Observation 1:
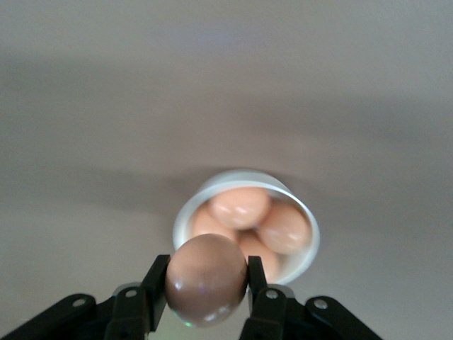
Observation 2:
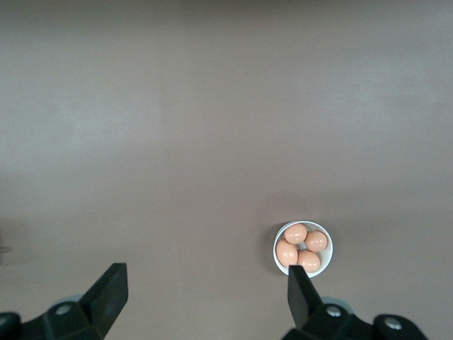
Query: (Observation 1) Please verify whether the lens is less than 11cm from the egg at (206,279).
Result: nope
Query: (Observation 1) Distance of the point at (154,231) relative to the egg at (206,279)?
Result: approximately 16.6cm
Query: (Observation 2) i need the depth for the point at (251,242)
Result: approximately 58.4cm
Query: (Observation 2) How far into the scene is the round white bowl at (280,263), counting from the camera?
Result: approximately 54.8cm
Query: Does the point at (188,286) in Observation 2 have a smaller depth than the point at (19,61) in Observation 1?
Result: nope
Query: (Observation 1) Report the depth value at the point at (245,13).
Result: approximately 19.5cm
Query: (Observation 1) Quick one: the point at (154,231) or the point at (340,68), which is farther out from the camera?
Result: the point at (154,231)
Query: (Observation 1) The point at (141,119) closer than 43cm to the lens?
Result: yep
